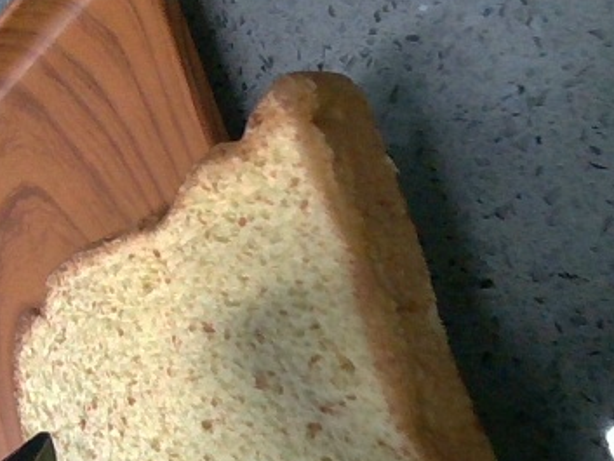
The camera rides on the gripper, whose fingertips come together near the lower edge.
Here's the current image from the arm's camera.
What's the horizontal offset of the plate at x=70, y=126 from the tool tip in this view? Left by 0.064 metres
With 0.18 metres more along my pointing direction, would I still be short of the plate at x=70, y=126? No
